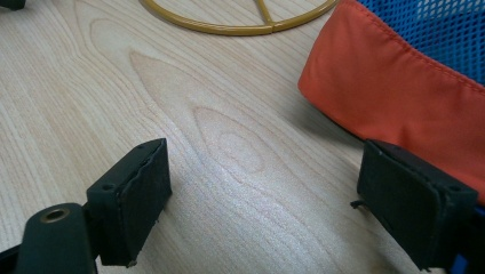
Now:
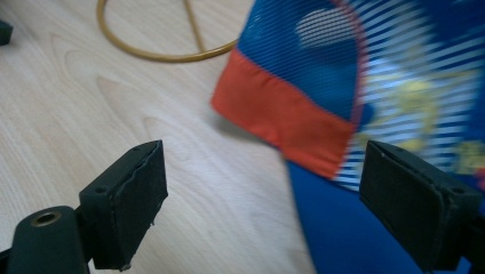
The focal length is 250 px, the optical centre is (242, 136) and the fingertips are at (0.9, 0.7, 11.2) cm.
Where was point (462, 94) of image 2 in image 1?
out of view
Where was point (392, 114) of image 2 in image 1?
out of view
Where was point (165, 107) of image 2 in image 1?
[222, 95]
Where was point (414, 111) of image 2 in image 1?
out of view
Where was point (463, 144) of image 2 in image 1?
out of view
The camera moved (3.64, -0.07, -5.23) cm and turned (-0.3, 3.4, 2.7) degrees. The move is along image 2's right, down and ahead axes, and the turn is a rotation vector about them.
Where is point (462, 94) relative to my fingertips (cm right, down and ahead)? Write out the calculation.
Same point in image 1: out of view, so can't triangulate
Depth ≈ 9.6 cm
Right of the camera ≈ 8.6 cm
Down from the camera ≈ -1.7 cm
From the fingertips = (right, down, depth) − fingertips = (8.6, -1.7, 9.6) − (0.9, 0.7, 11.2) = (7.7, -2.4, -1.6) cm
Would the fingertips close on that exact spot? no
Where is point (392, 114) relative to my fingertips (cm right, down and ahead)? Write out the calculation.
Same point in image 1: out of view, so can't triangulate
Depth ≈ 11.2 cm
Right of the camera = (x − centre x) × depth / focal length = (392 − 242) × 11.2 / 250 = 6.7 cm
Down from the camera = (y − centre y) × depth / focal length = (114 − 136) × 11.2 / 250 = -1.0 cm
From the fingertips = (right, down, depth) − fingertips = (6.7, -1.0, 11.2) − (0.9, 0.7, 11.2) = (5.8, -1.7, 0.0) cm
Would the fingertips close on that exact spot? no
